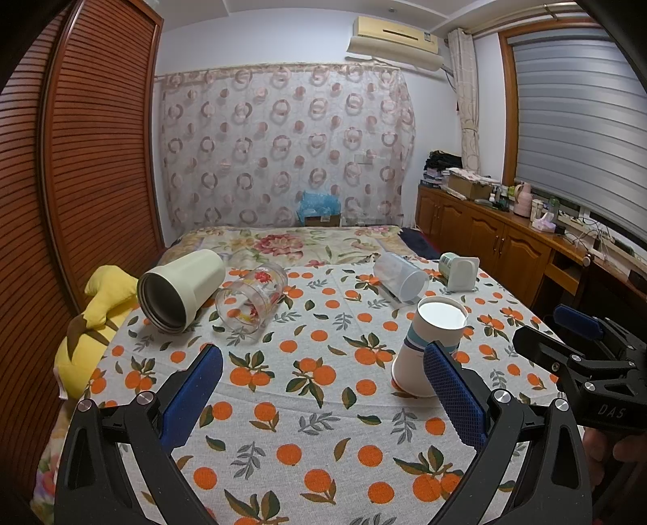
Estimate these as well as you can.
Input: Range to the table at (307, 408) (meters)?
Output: 0.21 meters
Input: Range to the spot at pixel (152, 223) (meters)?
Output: 1.08 meters
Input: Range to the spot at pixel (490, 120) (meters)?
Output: 1.48 meters
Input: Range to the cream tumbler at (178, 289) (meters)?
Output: 0.26 meters
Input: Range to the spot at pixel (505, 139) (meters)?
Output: 1.40 meters
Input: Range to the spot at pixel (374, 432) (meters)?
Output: 0.19 meters
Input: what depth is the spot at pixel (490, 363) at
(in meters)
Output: 0.25 meters
